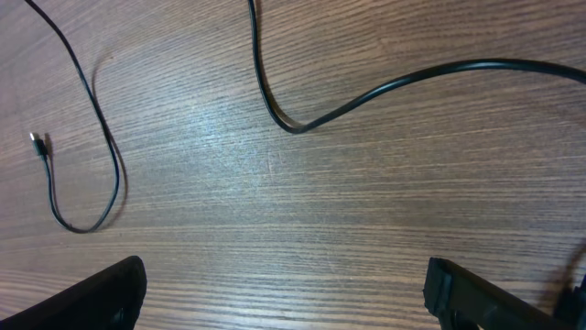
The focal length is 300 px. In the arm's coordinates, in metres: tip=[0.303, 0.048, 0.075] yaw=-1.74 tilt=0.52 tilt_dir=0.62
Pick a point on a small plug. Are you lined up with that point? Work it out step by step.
Small plug: at (37, 141)
Spot straight below the gripper: (346, 214)
Offset right in the image ≈ -0.308 m
Offset up in the image ≈ 0.042 m
Image right, in the arm's axes = (cos(yaw), sin(yaw)) = (cos(-1.74), sin(-1.74)) = (-0.168, -0.986)
Image up, in the arm's axes = (-sin(yaw), cos(yaw)) = (0.986, -0.168)
Move = offset right × image right + offset up × image up = -0.308 × (-0.168, -0.986) + 0.042 × (0.986, -0.168) = (0.093, 0.297) m
New position = tip + move = (0.303, 0.048) + (0.093, 0.297) = (0.396, 0.345) m
Distance to move = √(0.093² + 0.297²) = 0.311 m
Lined up (within 0.02 m)? 0.311 ≥ 0.02, so no
